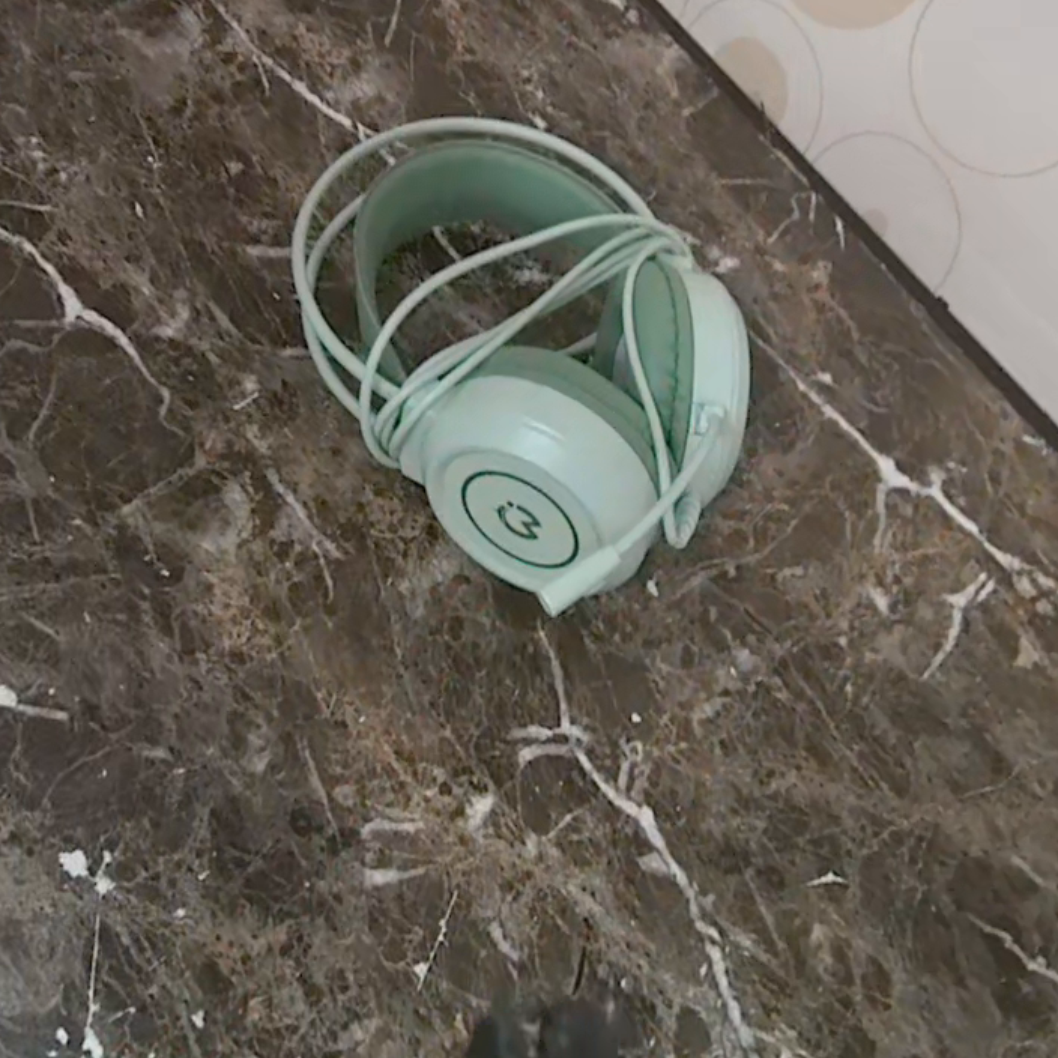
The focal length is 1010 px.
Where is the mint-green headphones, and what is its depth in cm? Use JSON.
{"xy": [574, 448], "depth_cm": 36.3}
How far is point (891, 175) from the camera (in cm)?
58.7
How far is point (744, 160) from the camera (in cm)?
57.6
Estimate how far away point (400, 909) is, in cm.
38.0
